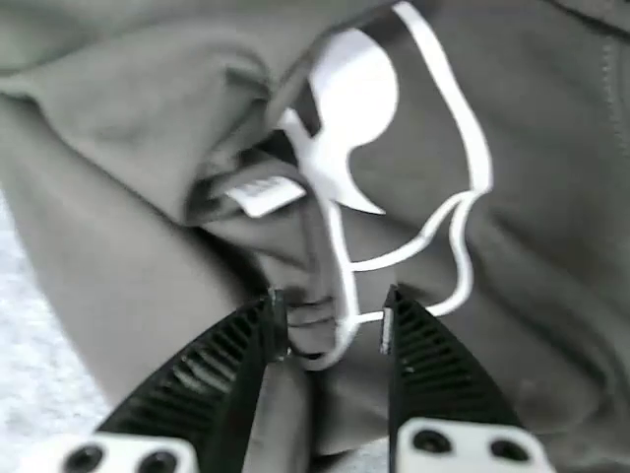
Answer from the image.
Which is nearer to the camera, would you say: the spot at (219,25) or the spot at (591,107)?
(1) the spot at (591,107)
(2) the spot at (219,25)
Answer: (2) the spot at (219,25)
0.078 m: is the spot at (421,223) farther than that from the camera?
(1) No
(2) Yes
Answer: (2) Yes
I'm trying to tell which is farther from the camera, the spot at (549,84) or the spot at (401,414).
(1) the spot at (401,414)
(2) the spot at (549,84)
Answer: (2) the spot at (549,84)
